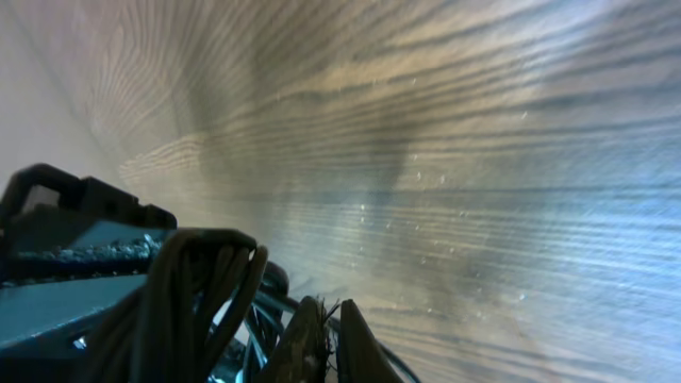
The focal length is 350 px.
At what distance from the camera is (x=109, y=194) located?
0.550 ft

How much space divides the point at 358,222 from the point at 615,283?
5.32 inches

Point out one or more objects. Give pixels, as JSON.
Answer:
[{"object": "cables", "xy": [208, 287]}]

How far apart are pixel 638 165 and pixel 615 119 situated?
0.056 ft

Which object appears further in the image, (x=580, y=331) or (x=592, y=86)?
(x=580, y=331)

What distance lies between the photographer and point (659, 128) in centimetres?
10.2

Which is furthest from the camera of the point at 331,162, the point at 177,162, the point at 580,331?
the point at 177,162

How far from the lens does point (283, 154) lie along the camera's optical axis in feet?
0.815

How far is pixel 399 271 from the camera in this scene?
22.4cm

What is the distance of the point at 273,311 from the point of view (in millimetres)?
141

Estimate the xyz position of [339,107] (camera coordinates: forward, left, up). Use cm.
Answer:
(18.7, -0.1, 4.4)

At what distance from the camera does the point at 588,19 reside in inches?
3.96

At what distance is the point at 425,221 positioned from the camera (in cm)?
18.7

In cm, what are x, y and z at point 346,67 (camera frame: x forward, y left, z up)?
(17.0, -0.4, 6.0)

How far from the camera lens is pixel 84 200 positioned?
0.516 ft

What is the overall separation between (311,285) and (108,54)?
35.7cm

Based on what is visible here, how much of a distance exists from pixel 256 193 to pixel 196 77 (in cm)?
10.8

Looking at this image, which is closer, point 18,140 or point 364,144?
point 364,144
